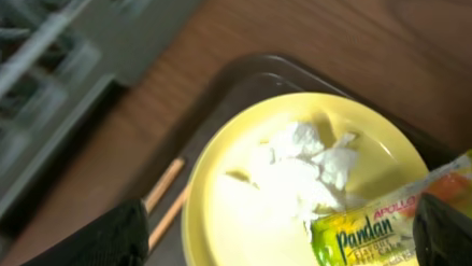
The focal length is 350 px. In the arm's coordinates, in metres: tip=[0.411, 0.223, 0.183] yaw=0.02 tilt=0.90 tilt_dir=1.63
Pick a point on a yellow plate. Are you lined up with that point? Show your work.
Yellow plate: at (247, 251)
Going straight down, the gripper lands at: (286, 257)
Offset right in the image ~ -0.029 m
Offset up in the image ~ 0.004 m
Image right, in the arm's axes = (cos(yaw), sin(yaw)) = (cos(0.02), sin(0.02)) = (1.000, 0.020)
Image up, in the arm's axes = (-sin(yaw), cos(yaw)) = (-0.020, 1.000)
Move = offset right * image right + offset up * image up = -0.029 * (1.000, 0.020) + 0.004 * (-0.020, 1.000) = (-0.029, 0.003) m
Goal = tip + move = (0.411, 0.223) + (-0.029, 0.003) = (0.382, 0.226) m
Length of the move = sqrt((-0.029)**2 + 0.003**2) = 0.029 m
Lined up (within 0.02 m)? 0.029 >= 0.02, so no
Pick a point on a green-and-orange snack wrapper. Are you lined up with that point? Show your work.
Green-and-orange snack wrapper: at (361, 236)
Going straight down, the gripper lands at: (286, 257)
Offset right in the image ~ 0.054 m
Offset up in the image ~ 0.013 m
Image right, in the arm's axes = (cos(yaw), sin(yaw)) = (cos(0.02), sin(0.02)) = (1.000, 0.020)
Image up, in the arm's axes = (-sin(yaw), cos(yaw)) = (-0.020, 1.000)
Move = offset right * image right + offset up * image up = 0.054 * (1.000, 0.020) + 0.013 * (-0.020, 1.000) = (0.054, 0.014) m
Goal = tip + move = (0.411, 0.223) + (0.054, 0.014) = (0.465, 0.237) m
Length of the move = sqrt(0.054**2 + 0.014**2) = 0.056 m
Lined up (within 0.02 m)? 0.056 >= 0.02, so no
